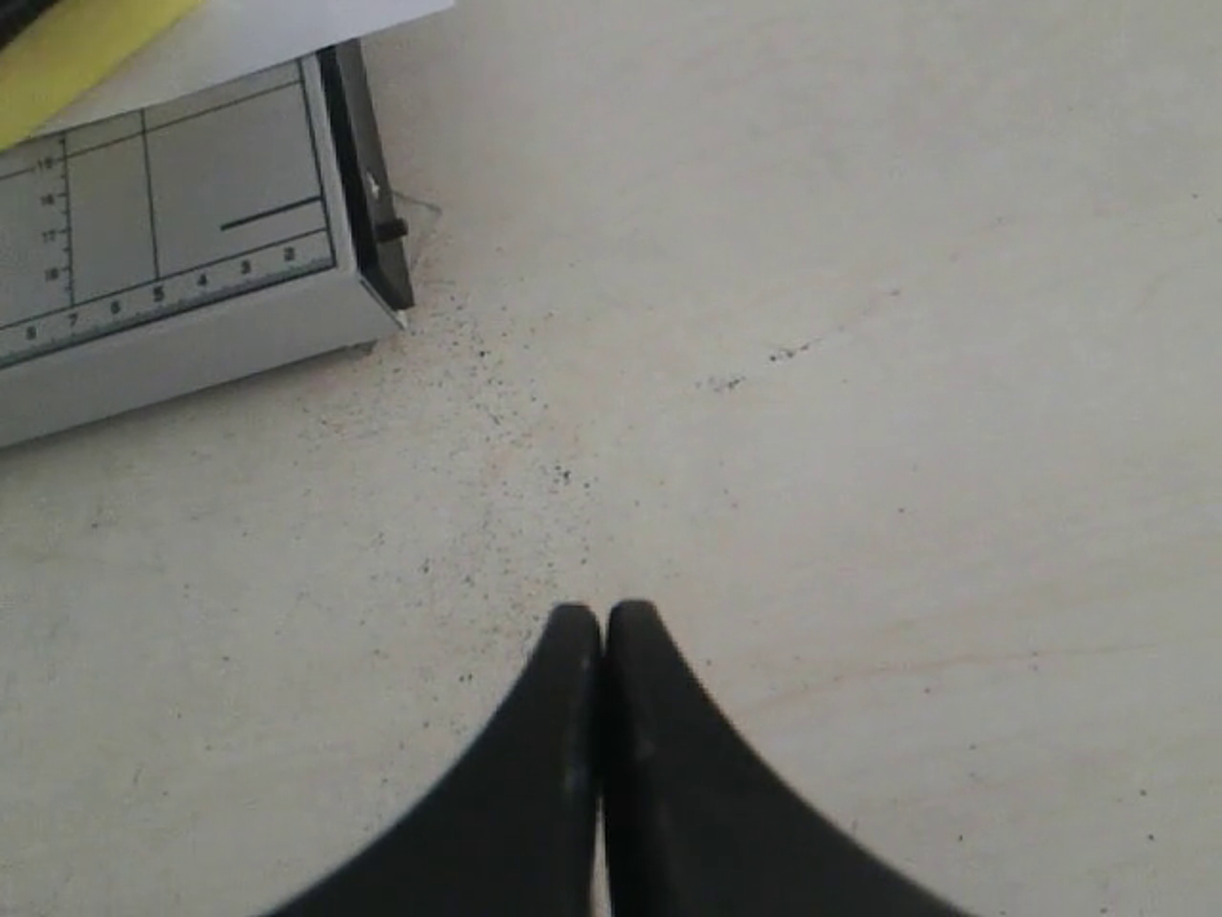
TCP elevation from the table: 3 inches
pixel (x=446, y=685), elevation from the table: 0 inches
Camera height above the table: 8 inches
